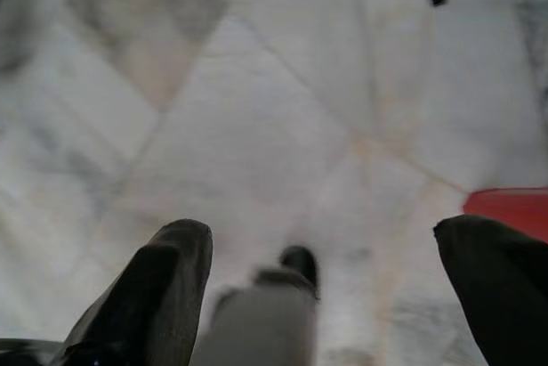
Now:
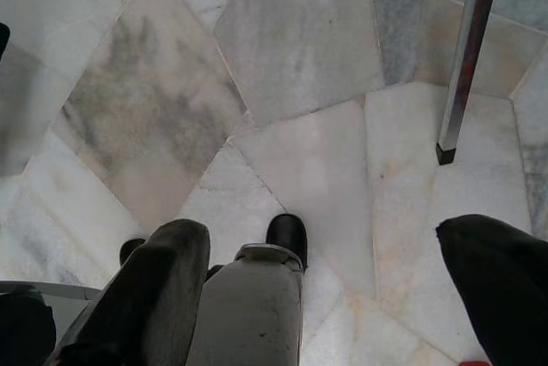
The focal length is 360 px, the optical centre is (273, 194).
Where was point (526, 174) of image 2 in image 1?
[518, 5]
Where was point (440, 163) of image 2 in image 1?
[435, 3]
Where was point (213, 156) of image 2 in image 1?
[214, 24]
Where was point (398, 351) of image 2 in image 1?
[409, 190]
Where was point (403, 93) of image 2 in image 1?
out of view
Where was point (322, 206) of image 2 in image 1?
[323, 58]
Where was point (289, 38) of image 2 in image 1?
out of view
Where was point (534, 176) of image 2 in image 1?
[526, 6]
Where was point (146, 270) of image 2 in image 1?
on the gripper
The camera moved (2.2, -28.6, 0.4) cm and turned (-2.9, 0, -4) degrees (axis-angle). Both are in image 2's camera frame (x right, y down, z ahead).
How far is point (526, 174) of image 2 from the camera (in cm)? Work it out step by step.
In image 1: (518, 5)
Lens distortion: small
With the camera's turn undone = (518, 5) rotated by (2.9, 0, 4) degrees = (538, -1)
Disparity in y = -1 - 174 = -175 px
Pixels from centre = -1 - 194 = -195 px
Depth = (focal length * move down - pixels from centre * move ahead) / disparity = (360 * (-28.6) - (-195) * 0.4) / (-175) = (-10296 - (-78)) / (-175) = -10218 / (-175) = 58.4 cm
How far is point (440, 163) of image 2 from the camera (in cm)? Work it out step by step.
In image 1: (435, 3)
Lens distortion: small
With the camera's turn undone = (435, 3) rotated by (2.9, 0, 4) degrees = (453, -9)
Disparity in y = -9 - 163 = -172 px
Pixels from centre = -9 - 194 = -203 px
Depth = (focal length * move down - pixels from centre * move ahead) / disparity = (360 * (-28.6) - (-203) * 0.4) / (-172) = (-10296 - (-81.2)) / (-172) = -10214.8 / (-172) = 59.4 cm
